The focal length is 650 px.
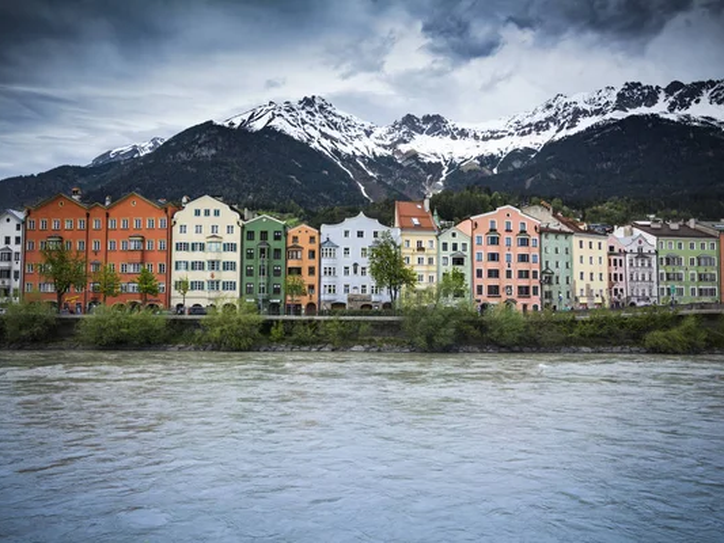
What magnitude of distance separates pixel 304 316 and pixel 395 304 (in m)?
13.9

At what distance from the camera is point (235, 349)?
62.4 m

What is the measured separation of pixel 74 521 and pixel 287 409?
48.7 feet

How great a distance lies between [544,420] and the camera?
2656 cm

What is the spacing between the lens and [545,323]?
6534cm

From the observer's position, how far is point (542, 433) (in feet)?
78.3

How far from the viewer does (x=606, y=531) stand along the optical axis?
556 inches

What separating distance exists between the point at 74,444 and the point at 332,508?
35.4 feet

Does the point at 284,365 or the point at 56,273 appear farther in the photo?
the point at 56,273

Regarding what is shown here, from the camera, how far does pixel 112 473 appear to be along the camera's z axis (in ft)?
60.5

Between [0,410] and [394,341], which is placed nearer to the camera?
[0,410]

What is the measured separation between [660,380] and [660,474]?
2357cm

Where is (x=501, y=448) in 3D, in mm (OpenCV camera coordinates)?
(4637, 5876, 21569)

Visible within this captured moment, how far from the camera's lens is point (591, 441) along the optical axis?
2266cm

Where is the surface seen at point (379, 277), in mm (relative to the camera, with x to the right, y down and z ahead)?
(2029, 713, 74665)

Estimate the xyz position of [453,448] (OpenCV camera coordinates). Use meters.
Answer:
(3.03, 5.89, 21.66)

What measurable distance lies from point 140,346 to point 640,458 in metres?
52.5

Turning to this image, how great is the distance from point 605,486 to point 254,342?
4906 cm

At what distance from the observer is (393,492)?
16.9 meters

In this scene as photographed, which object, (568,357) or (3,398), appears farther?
(568,357)

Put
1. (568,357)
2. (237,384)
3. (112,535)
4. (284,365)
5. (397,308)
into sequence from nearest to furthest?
(112,535)
(237,384)
(284,365)
(568,357)
(397,308)

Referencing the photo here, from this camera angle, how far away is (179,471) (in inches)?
740

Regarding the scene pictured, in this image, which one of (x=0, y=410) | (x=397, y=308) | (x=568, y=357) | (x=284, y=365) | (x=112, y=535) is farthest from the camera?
(x=397, y=308)
